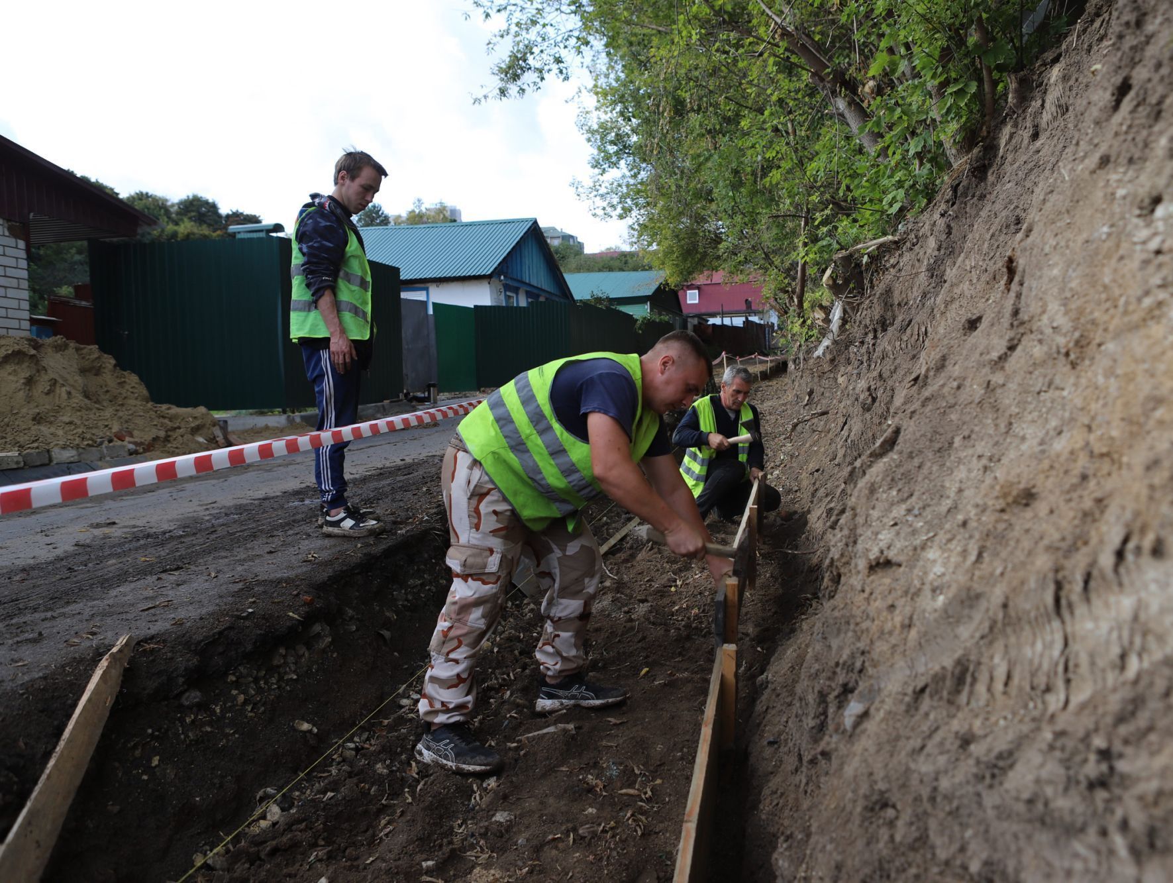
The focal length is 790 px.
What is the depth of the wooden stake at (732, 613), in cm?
283.0
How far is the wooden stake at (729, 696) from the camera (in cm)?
257.8
